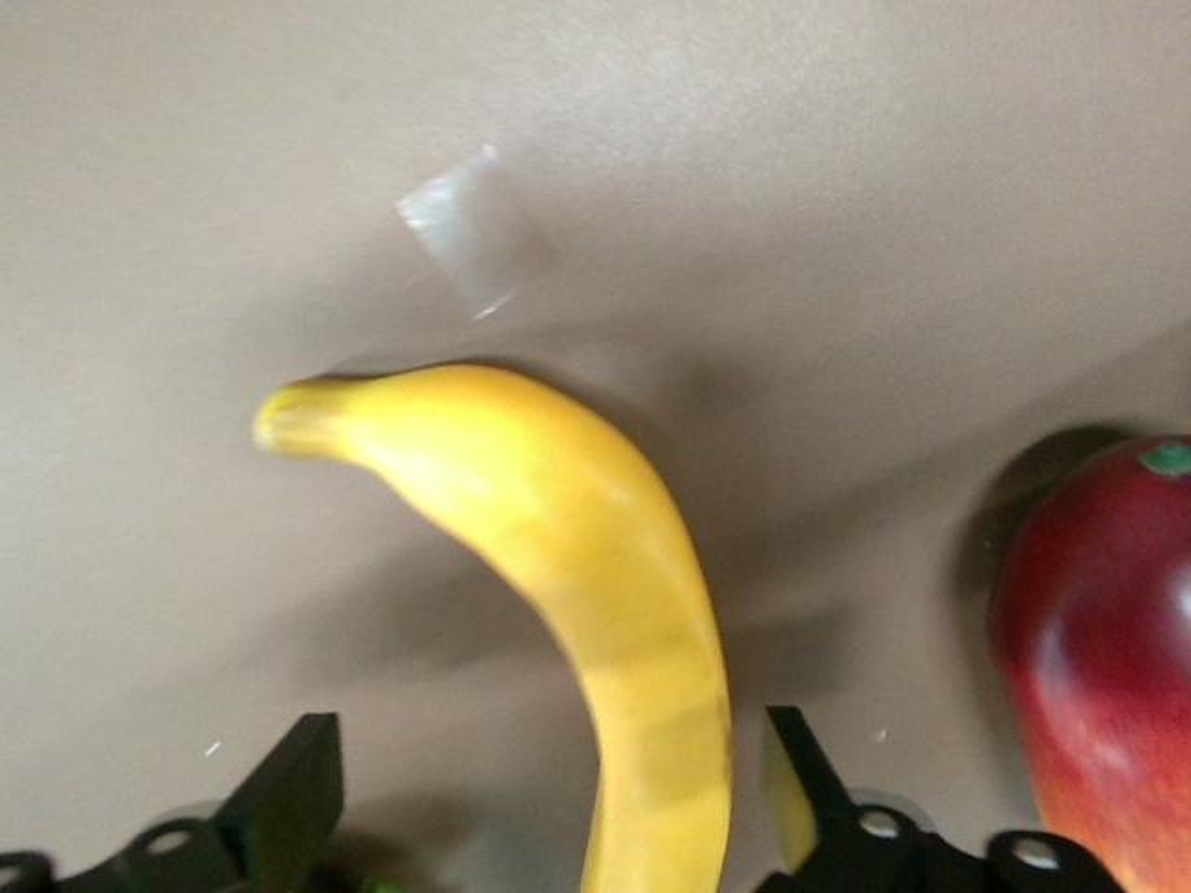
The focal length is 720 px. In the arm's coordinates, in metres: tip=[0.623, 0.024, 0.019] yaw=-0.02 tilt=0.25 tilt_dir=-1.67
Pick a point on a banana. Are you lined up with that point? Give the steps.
Banana: at (596, 557)
Where the gripper would land: (563, 656)
Error right in the picture ≈ 0.010 m
Error up in the picture ≈ 0.045 m
Picture right, in the arm's axes = (cos(yaw), sin(yaw)) = (cos(-0.02), sin(-0.02)) = (1.000, -0.020)
Picture up, in the arm's axes = (-sin(yaw), cos(yaw)) = (0.020, 1.000)
Move = error right * picture right + error up * picture up = 0.010 * (1.000, -0.020) + 0.045 * (0.020, 1.000) = (0.011, 0.045) m
New position = tip + move = (0.623, 0.024) + (0.011, 0.045) = (0.634, 0.069) m
Distance to move = sqrt(0.011^2 + 0.045^2) = 0.046 m
Lined up (within 0.02 m)? 0.046 >= 0.02, so no
